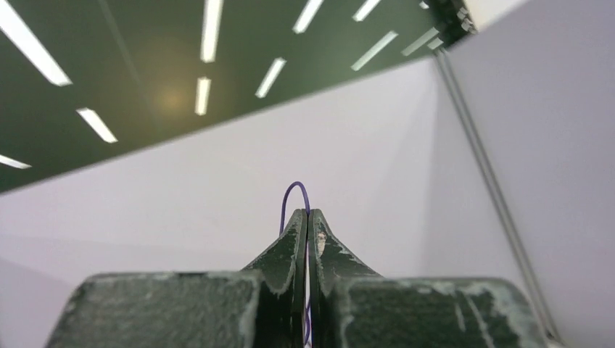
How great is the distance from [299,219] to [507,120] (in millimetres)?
933

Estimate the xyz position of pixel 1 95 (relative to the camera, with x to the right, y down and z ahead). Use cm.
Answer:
(-148.1, -37.9, 147.8)

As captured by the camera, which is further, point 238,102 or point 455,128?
point 238,102

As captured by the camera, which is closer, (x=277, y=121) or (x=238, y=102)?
(x=277, y=121)

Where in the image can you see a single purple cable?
(295,183)

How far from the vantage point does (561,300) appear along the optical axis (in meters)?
0.918

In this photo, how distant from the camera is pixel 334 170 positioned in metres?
0.788

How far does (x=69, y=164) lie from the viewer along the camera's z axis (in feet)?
5.701

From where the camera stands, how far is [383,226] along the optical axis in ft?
2.695

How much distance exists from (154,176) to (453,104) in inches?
33.54

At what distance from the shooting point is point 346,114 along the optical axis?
2.682 feet

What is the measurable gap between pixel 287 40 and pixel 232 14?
1.159 ft

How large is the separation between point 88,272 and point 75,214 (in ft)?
0.370

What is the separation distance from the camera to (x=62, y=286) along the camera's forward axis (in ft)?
1.896

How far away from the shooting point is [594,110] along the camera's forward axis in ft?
2.255

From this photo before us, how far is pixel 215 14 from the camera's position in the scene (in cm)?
169.4

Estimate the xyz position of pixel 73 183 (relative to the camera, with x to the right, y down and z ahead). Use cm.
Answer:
(-46.3, 1.7, 60.1)

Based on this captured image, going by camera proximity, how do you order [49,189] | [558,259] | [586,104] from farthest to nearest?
[558,259] > [586,104] > [49,189]
